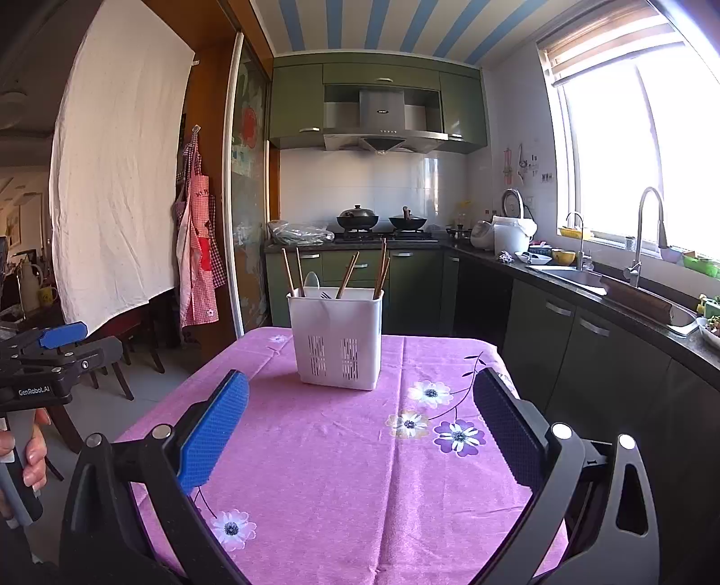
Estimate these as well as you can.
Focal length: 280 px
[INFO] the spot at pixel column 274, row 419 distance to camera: 0.36 m
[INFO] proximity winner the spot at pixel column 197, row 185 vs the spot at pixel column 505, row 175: the spot at pixel column 197, row 185
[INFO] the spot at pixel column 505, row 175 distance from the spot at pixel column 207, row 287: 2.16 m
